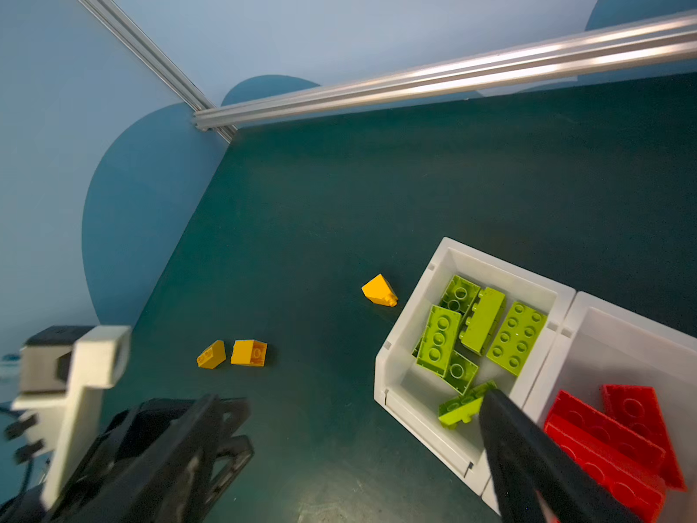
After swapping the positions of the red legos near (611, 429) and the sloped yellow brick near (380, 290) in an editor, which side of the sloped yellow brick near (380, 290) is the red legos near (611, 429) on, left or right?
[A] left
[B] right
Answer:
[A]
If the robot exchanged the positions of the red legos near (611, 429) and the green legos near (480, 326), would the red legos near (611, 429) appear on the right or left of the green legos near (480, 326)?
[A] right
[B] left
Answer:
[B]
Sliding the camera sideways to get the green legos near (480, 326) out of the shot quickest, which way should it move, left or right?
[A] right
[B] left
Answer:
[B]
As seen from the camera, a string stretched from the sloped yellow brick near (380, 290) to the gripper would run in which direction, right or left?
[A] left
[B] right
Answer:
[A]
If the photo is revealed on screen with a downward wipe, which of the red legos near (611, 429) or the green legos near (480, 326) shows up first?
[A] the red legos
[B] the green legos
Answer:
[B]
